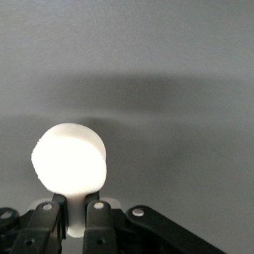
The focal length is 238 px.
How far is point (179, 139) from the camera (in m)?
0.205
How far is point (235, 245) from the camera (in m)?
0.232
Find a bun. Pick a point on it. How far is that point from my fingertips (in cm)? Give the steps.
Where the fingertips would meet: pixel (79, 199), depth ≈ 16.4 cm
Bun: pixel (70, 165), depth ≈ 13.2 cm
Ahead = object depth − fingertip depth = 13.2 − 16.4 = -3.2 cm
Right of the fingertips ≈ -0.4 cm
Down from the fingertips ≈ -3.1 cm
Straight-line distance = √(ahead² + right² + down²) = √((-3.2)² + (-0.4)² + (-3.1)²) = 4.5 cm
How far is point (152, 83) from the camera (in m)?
0.194
